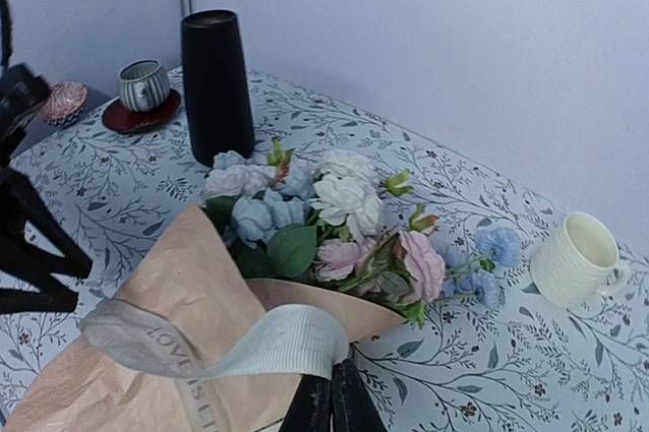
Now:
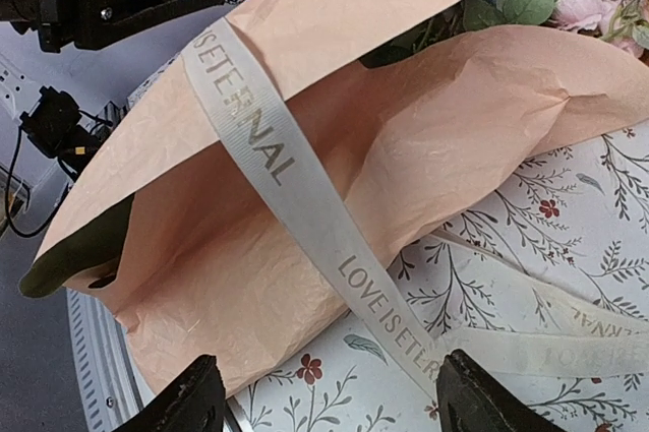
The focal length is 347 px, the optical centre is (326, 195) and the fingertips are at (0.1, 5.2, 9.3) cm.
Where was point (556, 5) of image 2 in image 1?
[318, 254]
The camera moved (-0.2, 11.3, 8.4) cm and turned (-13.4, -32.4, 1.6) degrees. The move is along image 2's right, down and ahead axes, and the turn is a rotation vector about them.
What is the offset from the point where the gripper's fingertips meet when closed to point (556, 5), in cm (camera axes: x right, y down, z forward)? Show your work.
In image 1: (318, 254)
Lens distortion: too large to triangulate
Depth by eye ≈ 18.0 cm
Right of the camera ≈ 16.2 cm
Down from the camera ≈ -13.3 cm
From the fingertips = (right, down, depth) − fingertips = (16.2, -13.3, 18.0) − (0.1, 5.2, 9.3) = (16.1, -18.5, 8.7) cm
Would the fingertips close on that exact spot? no
